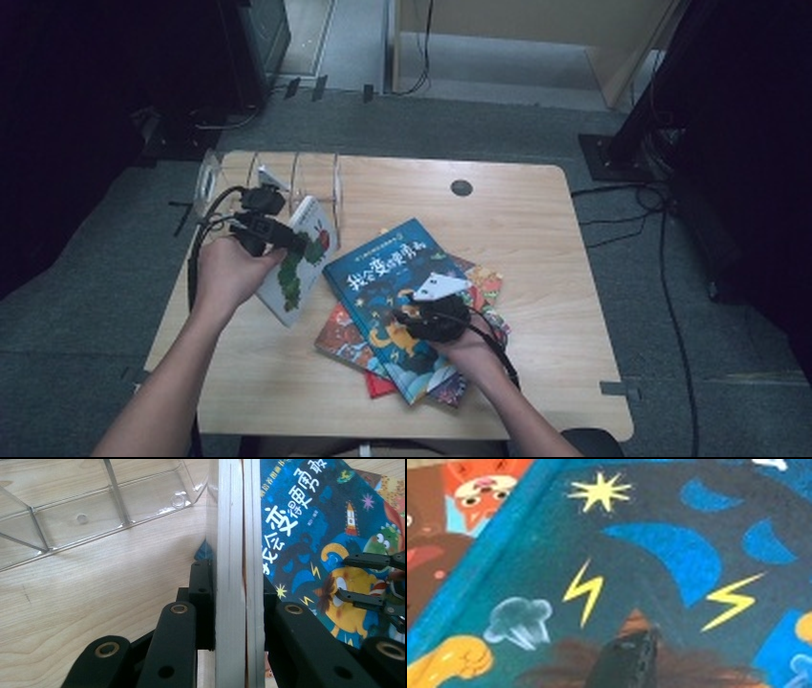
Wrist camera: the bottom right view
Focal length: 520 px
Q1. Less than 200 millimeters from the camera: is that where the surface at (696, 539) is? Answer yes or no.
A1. yes

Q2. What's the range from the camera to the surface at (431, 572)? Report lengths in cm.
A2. The camera is 15.7 centimeters from the surface at (431, 572).

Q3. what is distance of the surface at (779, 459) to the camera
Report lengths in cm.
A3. Its depth is about 15.4 centimeters.

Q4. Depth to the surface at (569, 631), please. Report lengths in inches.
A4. Roughly 5.0 inches from the viewpoint.

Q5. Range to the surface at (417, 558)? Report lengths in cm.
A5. Around 16.2 centimeters.

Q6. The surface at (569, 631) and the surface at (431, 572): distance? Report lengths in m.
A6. Close to 0.052 meters.

